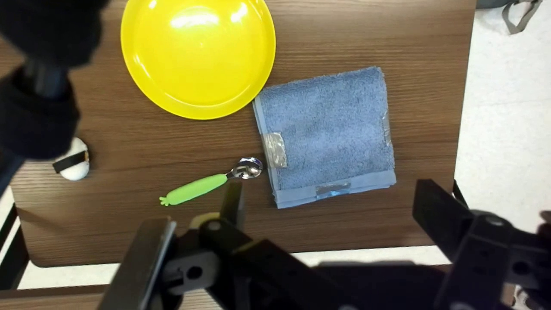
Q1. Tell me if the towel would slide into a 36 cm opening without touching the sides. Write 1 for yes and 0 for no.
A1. 1

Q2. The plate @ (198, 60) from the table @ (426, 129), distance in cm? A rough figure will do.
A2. Close to 33 cm.

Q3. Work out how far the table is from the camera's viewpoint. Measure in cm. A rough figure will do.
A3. Estimated at 46 cm.

